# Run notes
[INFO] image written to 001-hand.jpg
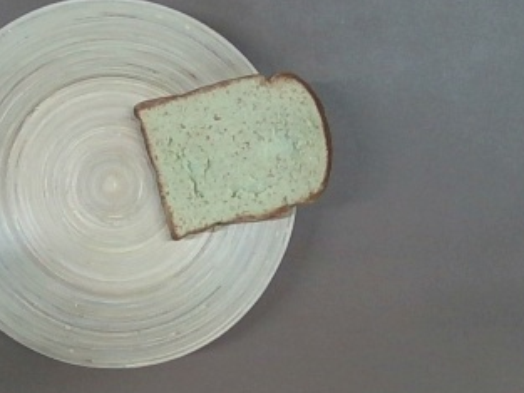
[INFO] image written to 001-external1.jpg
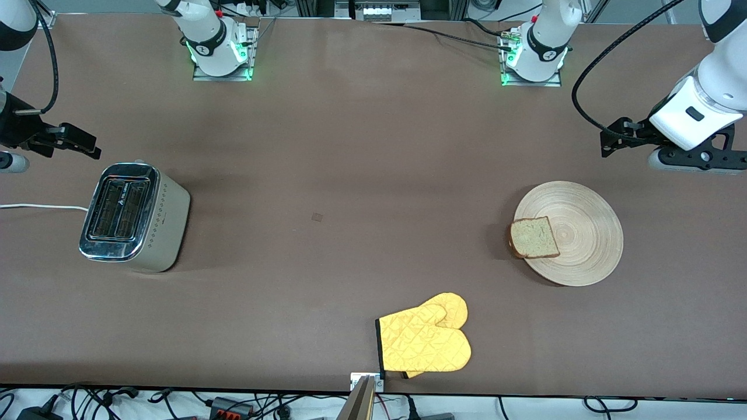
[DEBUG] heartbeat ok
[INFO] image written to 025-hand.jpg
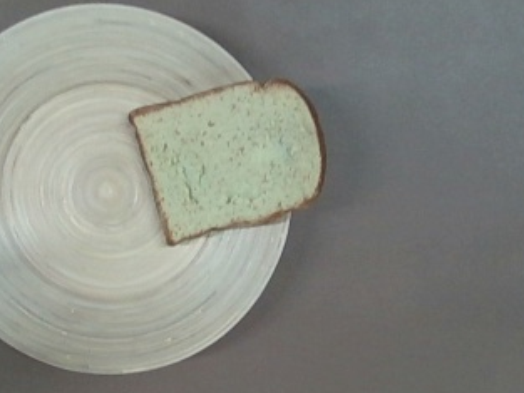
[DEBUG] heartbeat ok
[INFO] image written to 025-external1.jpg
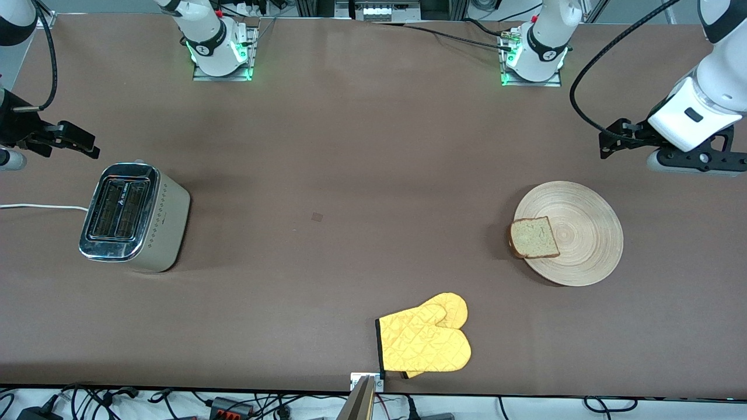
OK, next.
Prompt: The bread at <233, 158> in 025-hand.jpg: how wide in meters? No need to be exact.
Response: 0.14 m.

